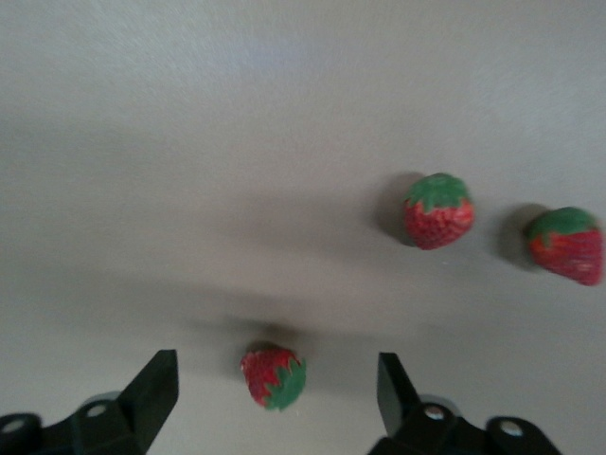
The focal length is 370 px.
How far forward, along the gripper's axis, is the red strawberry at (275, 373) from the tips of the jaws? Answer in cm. 2.3
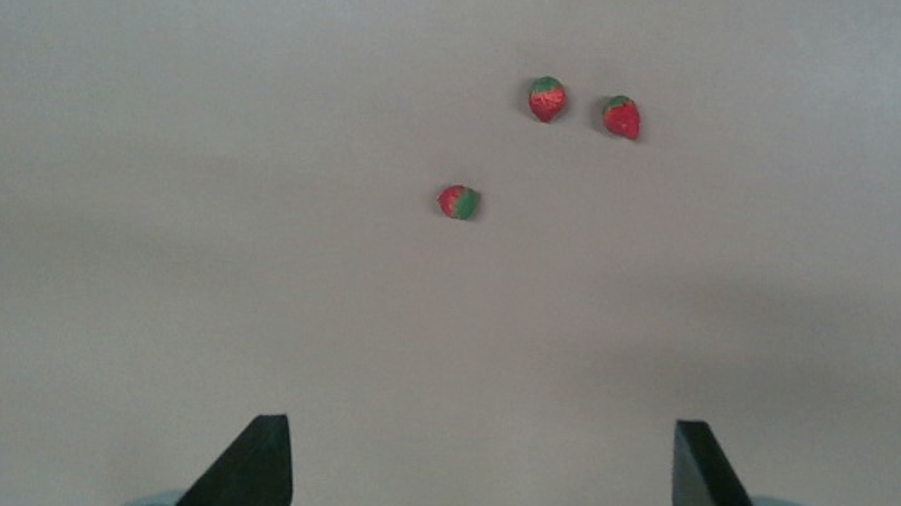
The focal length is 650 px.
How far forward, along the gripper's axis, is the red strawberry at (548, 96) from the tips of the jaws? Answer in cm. 40.3
